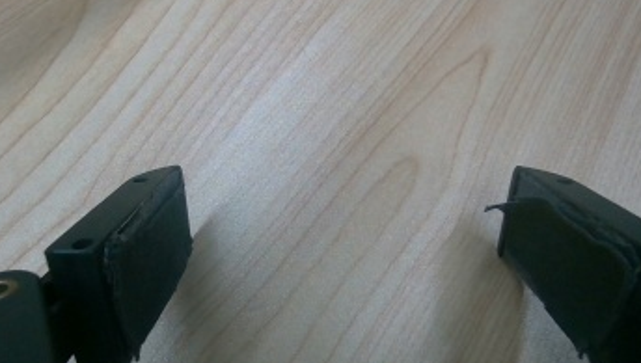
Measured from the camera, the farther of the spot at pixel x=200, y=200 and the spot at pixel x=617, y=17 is the spot at pixel x=617, y=17.
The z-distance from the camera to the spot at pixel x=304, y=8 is 140 mm.
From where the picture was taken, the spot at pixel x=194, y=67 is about 127 mm away.
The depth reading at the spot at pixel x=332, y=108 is 121 mm.
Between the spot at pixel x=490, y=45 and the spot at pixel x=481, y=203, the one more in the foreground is the spot at pixel x=481, y=203.
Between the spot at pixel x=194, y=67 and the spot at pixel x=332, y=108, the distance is 45 mm.
